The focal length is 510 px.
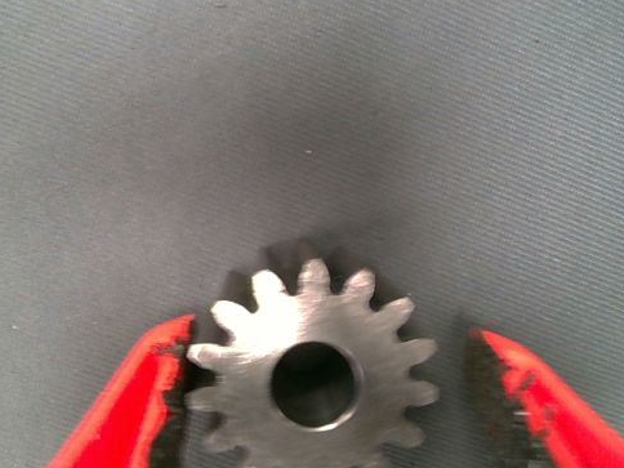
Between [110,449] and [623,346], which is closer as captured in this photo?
[110,449]

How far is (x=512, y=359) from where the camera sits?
0.270 feet

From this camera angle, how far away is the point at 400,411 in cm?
8.4

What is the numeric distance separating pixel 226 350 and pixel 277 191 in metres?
0.04

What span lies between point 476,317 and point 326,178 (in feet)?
0.14

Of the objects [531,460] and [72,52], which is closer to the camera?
[531,460]

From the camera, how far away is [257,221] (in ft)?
0.34

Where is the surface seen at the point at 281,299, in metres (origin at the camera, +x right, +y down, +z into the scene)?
(-0.005, 0.010, 0.081)

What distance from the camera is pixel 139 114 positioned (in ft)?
0.32

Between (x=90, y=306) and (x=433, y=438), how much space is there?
0.258 ft

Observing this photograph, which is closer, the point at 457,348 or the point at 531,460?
the point at 531,460

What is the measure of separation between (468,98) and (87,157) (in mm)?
78

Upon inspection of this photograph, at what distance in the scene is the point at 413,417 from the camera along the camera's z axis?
0.11 metres

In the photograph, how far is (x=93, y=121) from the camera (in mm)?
96

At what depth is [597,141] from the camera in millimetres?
107

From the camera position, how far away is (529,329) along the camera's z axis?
0.366 ft

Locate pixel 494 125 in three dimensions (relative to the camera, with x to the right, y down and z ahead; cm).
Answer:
(3.7, -2.2, 10.5)
